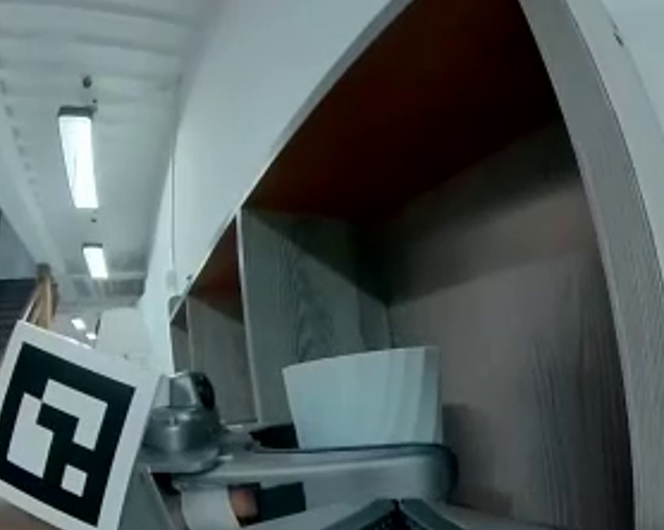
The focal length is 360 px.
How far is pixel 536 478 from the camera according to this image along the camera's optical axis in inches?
7.25

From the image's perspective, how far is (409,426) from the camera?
0.148 meters

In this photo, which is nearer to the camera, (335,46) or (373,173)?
(373,173)

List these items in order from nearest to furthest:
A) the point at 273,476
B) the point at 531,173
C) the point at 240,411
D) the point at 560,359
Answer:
1. the point at 273,476
2. the point at 560,359
3. the point at 531,173
4. the point at 240,411

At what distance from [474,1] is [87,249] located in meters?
4.167

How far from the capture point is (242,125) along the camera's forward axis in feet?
2.697

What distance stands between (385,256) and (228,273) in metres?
0.226

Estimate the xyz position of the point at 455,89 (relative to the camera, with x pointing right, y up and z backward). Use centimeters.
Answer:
(6.1, 9.5, -17.8)

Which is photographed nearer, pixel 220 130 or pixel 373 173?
pixel 373 173

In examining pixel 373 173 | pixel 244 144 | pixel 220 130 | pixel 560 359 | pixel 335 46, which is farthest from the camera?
pixel 220 130

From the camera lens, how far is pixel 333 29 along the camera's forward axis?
1.570 feet

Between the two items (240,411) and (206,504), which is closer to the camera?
(206,504)

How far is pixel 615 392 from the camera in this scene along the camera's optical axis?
5.96 inches

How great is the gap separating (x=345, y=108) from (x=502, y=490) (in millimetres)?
269

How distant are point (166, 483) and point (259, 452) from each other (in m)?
0.037

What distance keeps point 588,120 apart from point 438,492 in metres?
0.133

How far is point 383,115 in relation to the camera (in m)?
0.200

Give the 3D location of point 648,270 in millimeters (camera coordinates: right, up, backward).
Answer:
(64, 1, -57)

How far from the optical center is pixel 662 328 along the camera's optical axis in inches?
2.08

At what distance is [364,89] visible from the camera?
0.585ft

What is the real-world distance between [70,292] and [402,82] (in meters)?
5.511

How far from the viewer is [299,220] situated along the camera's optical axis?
0.319 m

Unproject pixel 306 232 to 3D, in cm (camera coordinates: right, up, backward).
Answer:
(-2.2, 2.8, -31.9)
